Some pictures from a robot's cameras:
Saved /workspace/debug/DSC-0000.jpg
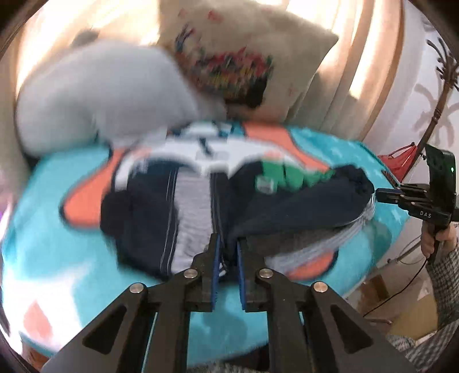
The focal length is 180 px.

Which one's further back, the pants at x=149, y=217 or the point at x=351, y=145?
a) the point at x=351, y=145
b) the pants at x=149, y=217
a) the point at x=351, y=145
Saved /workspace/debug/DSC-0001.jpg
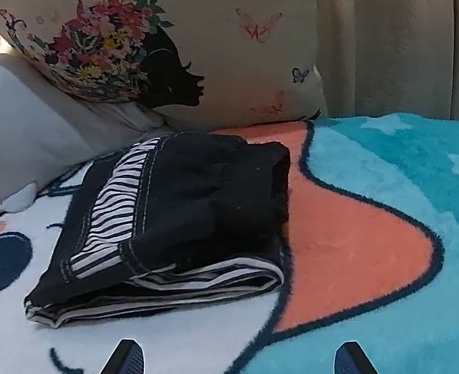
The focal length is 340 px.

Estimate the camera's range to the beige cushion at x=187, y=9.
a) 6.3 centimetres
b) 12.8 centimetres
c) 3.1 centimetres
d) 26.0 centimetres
d) 26.0 centimetres
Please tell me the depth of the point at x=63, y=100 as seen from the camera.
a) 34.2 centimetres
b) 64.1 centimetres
a) 34.2 centimetres
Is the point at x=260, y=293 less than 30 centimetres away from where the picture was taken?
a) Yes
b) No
a) Yes
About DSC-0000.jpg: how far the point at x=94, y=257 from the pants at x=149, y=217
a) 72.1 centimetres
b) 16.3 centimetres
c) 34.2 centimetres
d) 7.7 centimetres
d) 7.7 centimetres
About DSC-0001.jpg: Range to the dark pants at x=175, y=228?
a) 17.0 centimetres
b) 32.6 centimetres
a) 17.0 centimetres
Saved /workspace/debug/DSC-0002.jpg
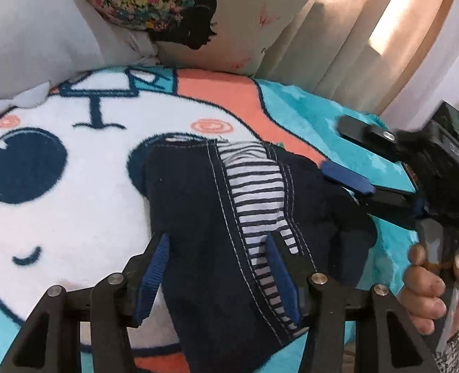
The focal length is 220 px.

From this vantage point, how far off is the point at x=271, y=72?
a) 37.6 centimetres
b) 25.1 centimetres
a) 37.6 centimetres
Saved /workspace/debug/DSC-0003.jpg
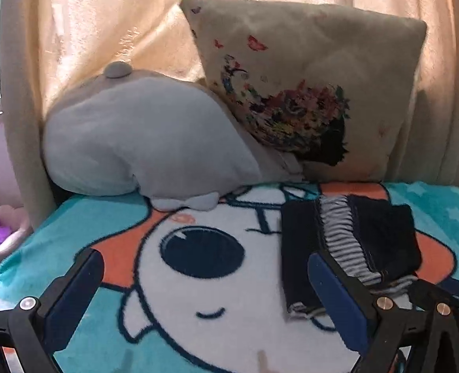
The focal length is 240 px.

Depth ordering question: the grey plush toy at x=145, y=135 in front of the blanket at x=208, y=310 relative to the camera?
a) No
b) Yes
a) No
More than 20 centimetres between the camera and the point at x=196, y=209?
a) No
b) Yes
b) Yes
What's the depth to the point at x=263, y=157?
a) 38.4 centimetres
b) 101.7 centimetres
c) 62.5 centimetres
a) 38.4 centimetres
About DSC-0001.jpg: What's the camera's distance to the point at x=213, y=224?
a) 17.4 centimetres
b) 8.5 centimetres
a) 17.4 centimetres
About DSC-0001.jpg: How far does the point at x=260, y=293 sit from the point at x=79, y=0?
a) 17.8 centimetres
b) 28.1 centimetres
b) 28.1 centimetres
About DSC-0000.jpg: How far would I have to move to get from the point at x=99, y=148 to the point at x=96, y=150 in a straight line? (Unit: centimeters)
0.8 centimetres
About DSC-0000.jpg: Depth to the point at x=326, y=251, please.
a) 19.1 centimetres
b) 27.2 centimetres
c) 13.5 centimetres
a) 19.1 centimetres
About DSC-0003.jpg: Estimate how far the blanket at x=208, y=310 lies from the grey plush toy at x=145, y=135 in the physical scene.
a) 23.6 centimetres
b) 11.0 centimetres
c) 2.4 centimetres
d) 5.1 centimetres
a) 23.6 centimetres
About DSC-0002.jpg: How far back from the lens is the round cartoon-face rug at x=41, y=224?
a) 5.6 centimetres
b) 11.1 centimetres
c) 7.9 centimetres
b) 11.1 centimetres
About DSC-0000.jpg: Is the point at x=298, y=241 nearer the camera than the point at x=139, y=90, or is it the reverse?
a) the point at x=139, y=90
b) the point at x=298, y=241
b) the point at x=298, y=241
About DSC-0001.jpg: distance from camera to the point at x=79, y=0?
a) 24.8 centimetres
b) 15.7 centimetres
a) 24.8 centimetres
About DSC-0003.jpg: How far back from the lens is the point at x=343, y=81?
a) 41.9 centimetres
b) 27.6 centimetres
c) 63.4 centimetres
b) 27.6 centimetres
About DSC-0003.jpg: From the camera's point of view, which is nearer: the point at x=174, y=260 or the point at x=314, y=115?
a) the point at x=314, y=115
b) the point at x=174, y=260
b) the point at x=174, y=260
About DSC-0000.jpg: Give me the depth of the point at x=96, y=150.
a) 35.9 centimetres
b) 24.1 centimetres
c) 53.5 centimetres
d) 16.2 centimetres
b) 24.1 centimetres
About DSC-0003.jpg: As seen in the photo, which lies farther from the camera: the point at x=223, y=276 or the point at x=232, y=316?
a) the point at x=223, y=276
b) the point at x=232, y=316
a) the point at x=223, y=276
